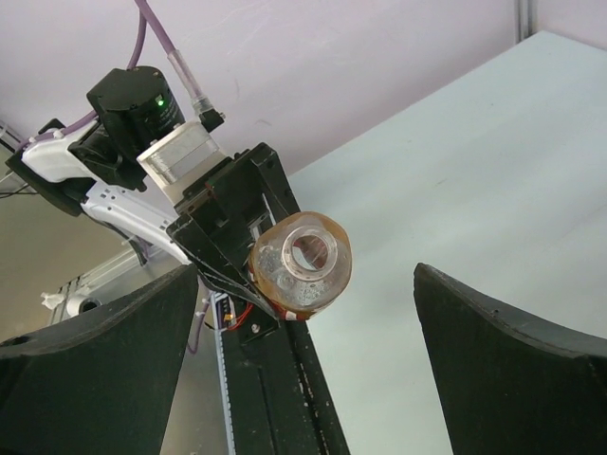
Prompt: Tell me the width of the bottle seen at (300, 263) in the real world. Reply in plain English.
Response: Probably around 6.4 cm.

